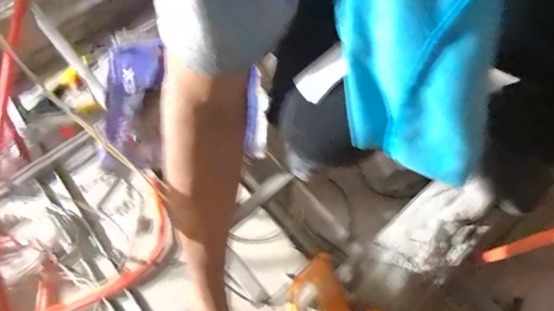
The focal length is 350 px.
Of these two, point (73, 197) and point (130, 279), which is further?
point (73, 197)

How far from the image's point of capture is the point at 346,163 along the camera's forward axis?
0.331 m

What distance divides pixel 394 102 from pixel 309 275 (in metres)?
0.455

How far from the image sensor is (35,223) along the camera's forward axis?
41.50 inches

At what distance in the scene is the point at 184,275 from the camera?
0.902 meters

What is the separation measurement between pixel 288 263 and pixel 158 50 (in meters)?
0.559

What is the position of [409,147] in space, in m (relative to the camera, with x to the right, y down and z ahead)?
(0.091, -0.006, 0.233)

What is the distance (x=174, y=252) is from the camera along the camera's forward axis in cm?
94.2

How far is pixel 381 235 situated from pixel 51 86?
1.165 metres

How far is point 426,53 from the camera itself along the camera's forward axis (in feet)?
0.590

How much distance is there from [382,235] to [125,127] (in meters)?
0.535

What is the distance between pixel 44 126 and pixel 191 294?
0.792m

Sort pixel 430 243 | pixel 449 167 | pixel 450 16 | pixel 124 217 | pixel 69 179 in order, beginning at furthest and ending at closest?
pixel 69 179 > pixel 124 217 > pixel 430 243 > pixel 449 167 > pixel 450 16

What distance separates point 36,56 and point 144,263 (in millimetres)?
980

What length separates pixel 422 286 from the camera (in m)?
0.653

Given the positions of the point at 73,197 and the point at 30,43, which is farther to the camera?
the point at 30,43

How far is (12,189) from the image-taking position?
1.066 meters

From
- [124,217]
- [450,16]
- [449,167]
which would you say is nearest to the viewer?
[450,16]

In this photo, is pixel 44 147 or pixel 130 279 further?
pixel 44 147

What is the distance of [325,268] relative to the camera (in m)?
0.602

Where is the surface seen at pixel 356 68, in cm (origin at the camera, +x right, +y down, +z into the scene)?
(5.2, -5.5, 22.2)

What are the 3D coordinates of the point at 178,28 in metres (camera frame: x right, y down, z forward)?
(-0.067, -0.089, 0.259)

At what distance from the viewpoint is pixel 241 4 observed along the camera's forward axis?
230 mm
